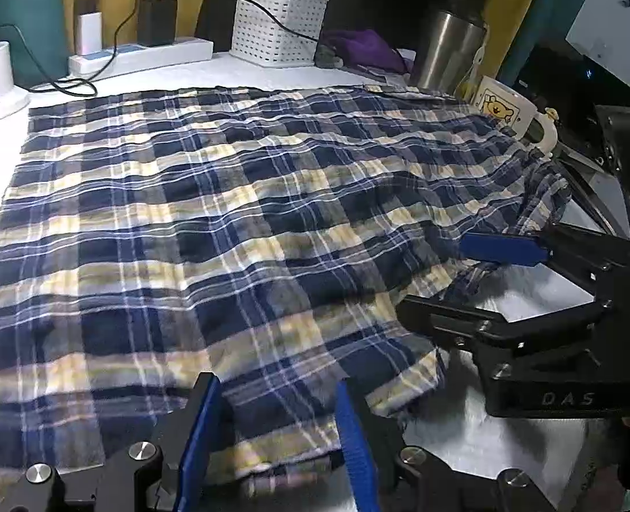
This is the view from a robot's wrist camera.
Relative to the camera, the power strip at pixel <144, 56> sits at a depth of 35 centimetres.
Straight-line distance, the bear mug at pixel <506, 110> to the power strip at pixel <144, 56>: 49 centimetres.
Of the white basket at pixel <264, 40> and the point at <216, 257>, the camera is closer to the point at <216, 257>.
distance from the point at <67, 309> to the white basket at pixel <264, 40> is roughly 44 centimetres
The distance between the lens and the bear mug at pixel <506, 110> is 44 centimetres.
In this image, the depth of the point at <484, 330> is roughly 13 centimetres.
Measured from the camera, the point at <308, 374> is 13 centimetres away.
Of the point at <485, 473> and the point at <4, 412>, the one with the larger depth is the point at <485, 473>.
